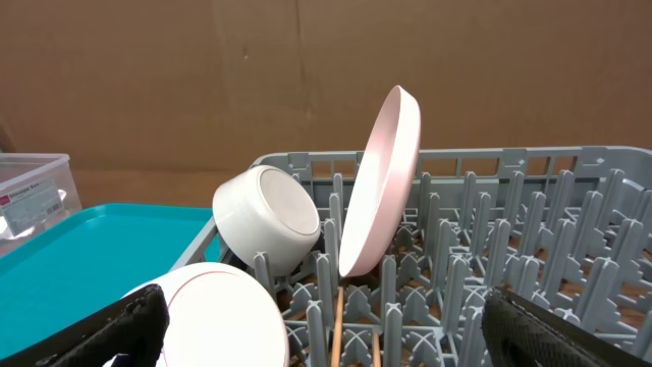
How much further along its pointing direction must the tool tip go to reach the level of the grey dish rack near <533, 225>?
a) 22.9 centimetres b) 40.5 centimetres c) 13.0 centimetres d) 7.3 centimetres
a)
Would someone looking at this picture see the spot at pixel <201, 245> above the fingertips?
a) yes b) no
a)
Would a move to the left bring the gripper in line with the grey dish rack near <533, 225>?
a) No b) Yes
a)
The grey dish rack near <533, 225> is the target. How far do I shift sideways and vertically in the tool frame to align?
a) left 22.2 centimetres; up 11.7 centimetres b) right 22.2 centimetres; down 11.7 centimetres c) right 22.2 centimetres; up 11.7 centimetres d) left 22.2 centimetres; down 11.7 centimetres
b)
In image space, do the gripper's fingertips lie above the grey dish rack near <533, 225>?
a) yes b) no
b)
